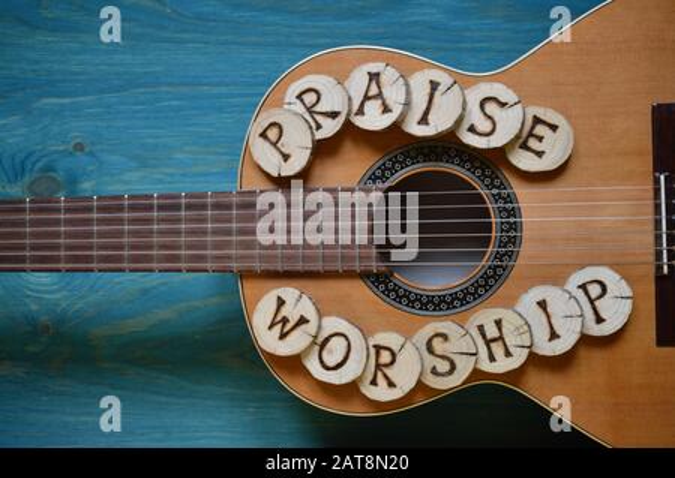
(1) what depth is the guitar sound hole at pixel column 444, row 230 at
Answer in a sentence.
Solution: The range from the camera to the guitar sound hole at pixel column 444, row 230 is 28.4 inches.
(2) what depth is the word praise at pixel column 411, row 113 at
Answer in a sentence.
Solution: The range from the camera to the word praise at pixel column 411, row 113 is 24.9 inches.
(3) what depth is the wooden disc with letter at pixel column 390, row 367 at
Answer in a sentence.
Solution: The range from the camera to the wooden disc with letter at pixel column 390, row 367 is 24.6 inches.
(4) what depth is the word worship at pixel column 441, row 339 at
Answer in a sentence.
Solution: The range from the camera to the word worship at pixel column 441, row 339 is 24.6 inches.
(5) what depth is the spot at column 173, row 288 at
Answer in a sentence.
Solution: The range from the camera to the spot at column 173, row 288 is 28.9 inches.
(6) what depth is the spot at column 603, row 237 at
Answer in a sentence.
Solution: The range from the camera to the spot at column 603, row 237 is 24.8 inches.
